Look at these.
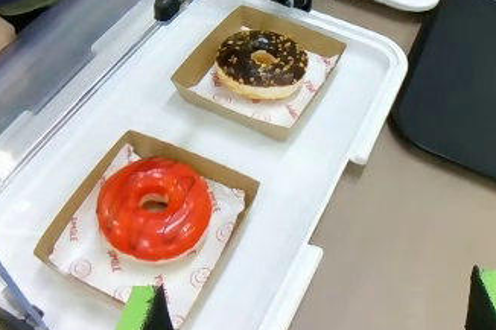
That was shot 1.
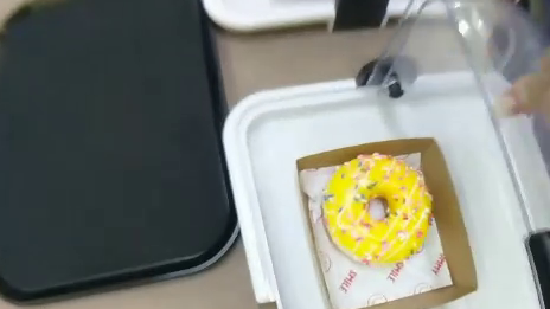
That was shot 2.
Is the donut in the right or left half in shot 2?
right
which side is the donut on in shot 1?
left
